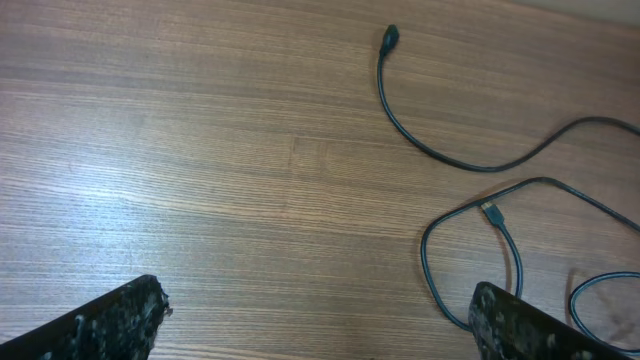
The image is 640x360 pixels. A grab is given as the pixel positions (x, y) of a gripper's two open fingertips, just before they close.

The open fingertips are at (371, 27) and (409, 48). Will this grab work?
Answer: Yes

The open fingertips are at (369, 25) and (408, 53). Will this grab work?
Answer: Yes

